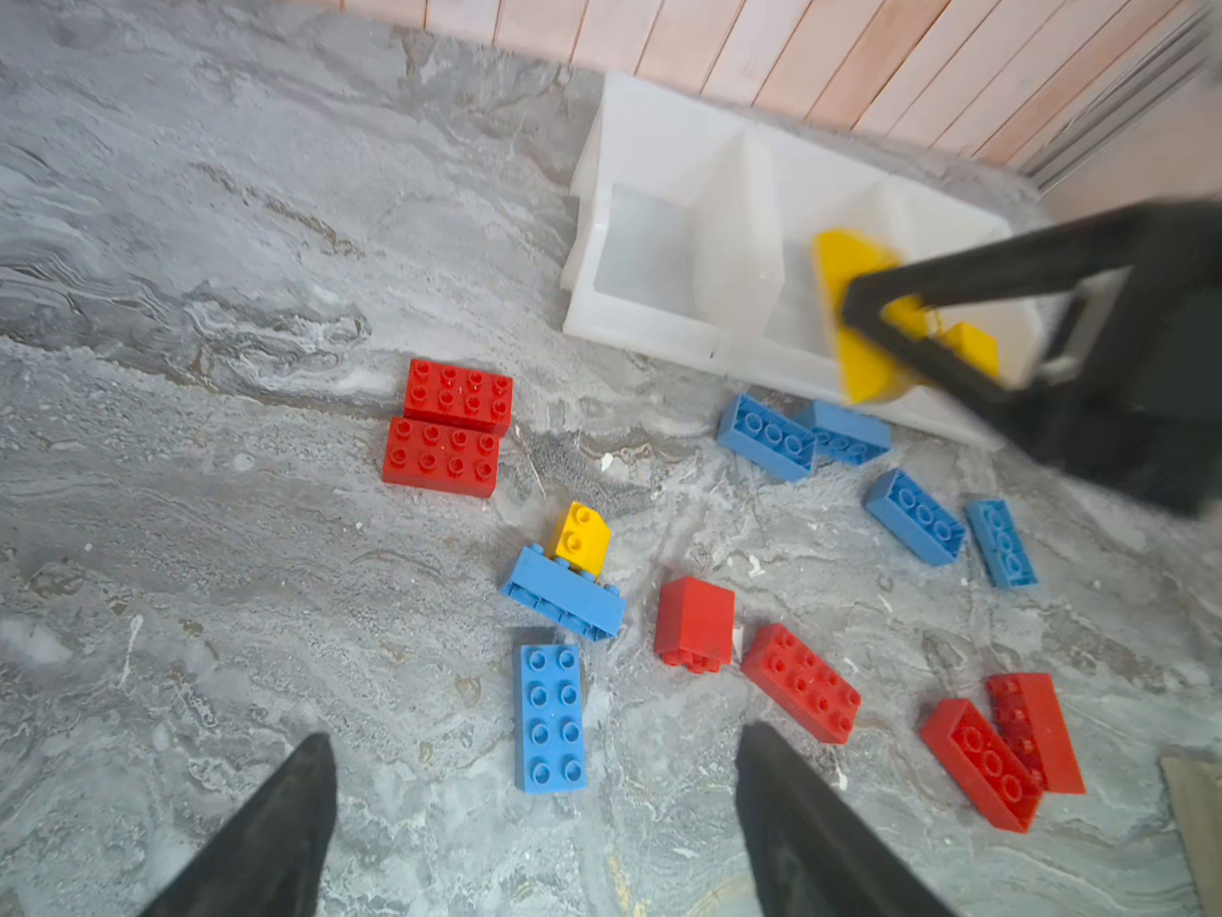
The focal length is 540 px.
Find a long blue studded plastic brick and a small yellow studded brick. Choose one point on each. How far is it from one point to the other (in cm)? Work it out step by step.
Long blue studded plastic brick: at (550, 716), depth ≈ 27.6 cm
Small yellow studded brick: at (579, 536), depth ≈ 30.4 cm
Difference in the image plane ≈ 8.2 cm
Depth difference = 30.4 − 27.6 = 2.8 cm
Total distance = √(difference in the image plane² + depth difference²) = √(8.2² + 2.8²) = 8.7 cm
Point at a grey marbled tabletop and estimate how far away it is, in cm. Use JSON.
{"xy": [114, 536], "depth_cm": 27.1}
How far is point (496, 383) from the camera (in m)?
0.337
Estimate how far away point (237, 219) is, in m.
0.354
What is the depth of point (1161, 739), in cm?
40.2
